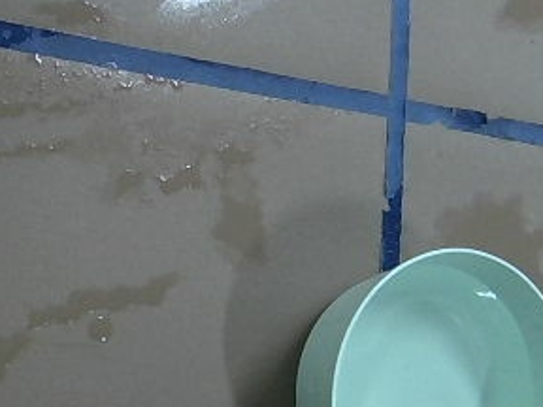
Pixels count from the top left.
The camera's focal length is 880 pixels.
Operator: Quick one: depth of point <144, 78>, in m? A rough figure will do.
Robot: 0.34
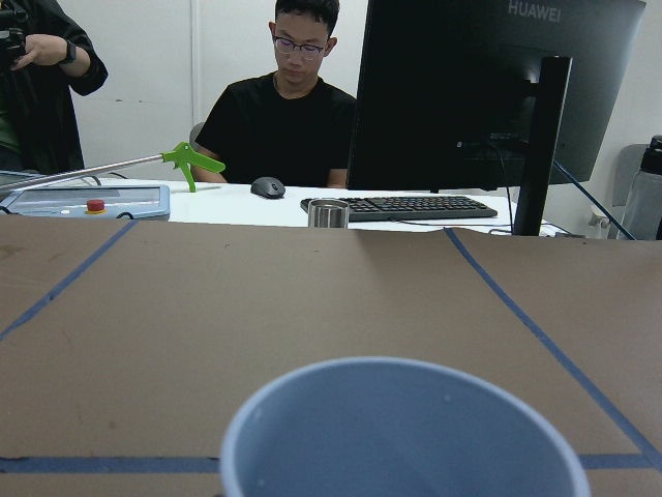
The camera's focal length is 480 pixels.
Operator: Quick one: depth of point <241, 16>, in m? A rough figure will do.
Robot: 2.29
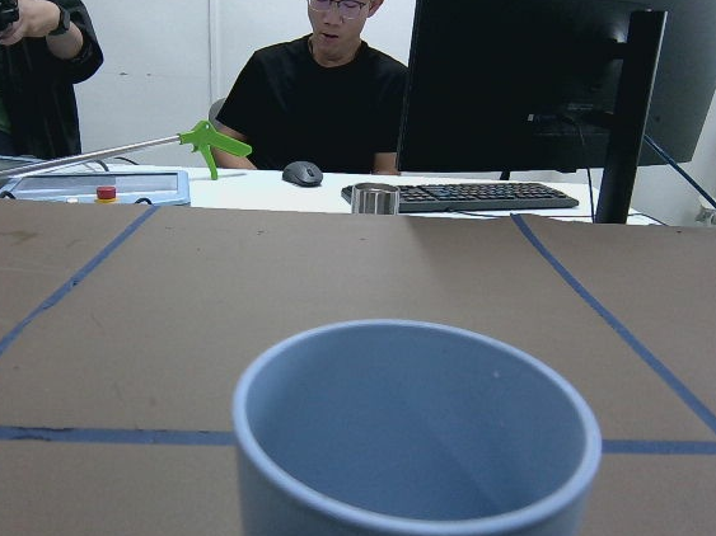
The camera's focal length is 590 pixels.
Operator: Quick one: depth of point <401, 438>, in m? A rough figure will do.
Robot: 0.18
